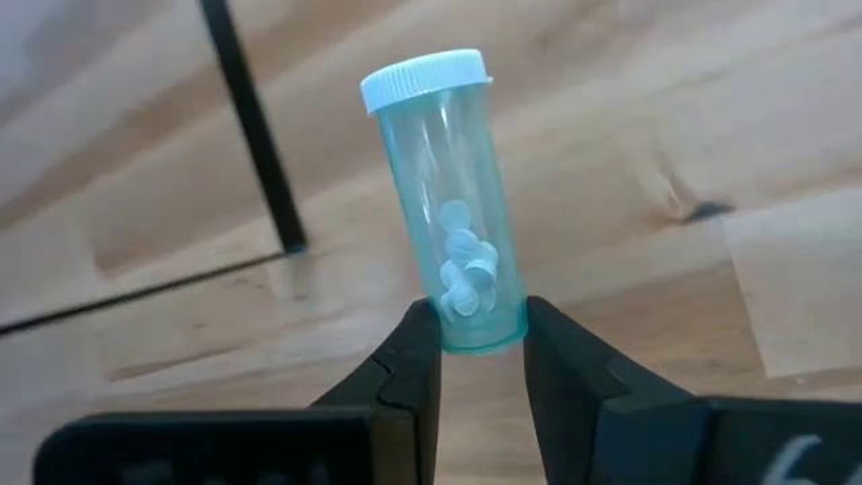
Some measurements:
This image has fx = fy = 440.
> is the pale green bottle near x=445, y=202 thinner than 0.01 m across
no
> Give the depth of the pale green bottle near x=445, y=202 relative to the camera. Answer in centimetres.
The depth is 9.2 cm.
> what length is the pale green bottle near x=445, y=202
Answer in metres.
Probably 0.062 m.
